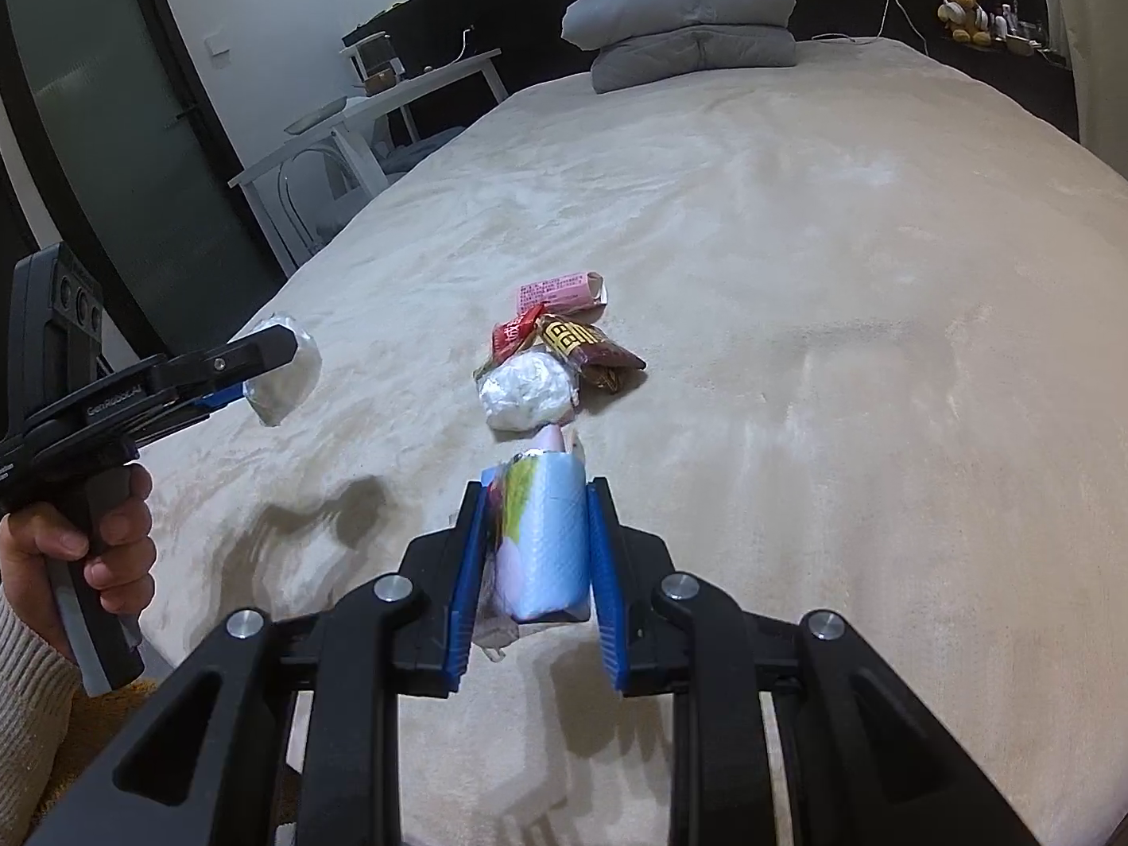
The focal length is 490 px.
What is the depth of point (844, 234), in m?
0.33
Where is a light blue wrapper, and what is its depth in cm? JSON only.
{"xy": [551, 533], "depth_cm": 9.9}
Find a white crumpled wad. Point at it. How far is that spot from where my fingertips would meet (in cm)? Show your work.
Where the fingertips would meet: at (536, 511), depth ≈ 12.9 cm
White crumpled wad: at (527, 395), depth ≈ 28.9 cm
Ahead = object depth - fingertip depth = 28.9 - 12.9 = 16.0 cm
Right of the fingertips ≈ -0.4 cm
Down from the fingertips ≈ -2.5 cm
Straight-line distance = √(ahead² + right² + down²) = √(16.0² + (-0.4)² + (-2.5)²) = 16.2 cm
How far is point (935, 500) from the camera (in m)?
0.16
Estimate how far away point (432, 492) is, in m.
0.28
